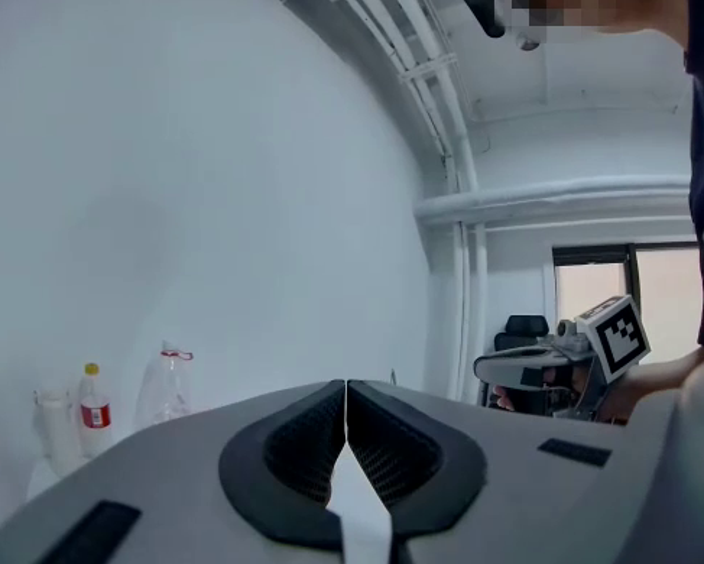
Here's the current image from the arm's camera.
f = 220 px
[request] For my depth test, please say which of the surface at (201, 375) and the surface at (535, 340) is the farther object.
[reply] The surface at (535, 340).
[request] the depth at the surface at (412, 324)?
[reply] 1.69 m.
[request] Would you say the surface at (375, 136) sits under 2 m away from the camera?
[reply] Yes.
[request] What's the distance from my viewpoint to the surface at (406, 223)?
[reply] 1.66 m.
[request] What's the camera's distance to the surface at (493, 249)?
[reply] 1.81 m.
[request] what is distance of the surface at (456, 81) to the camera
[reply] 1.43 m.
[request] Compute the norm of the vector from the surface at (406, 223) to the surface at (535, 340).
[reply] 1.43 m.
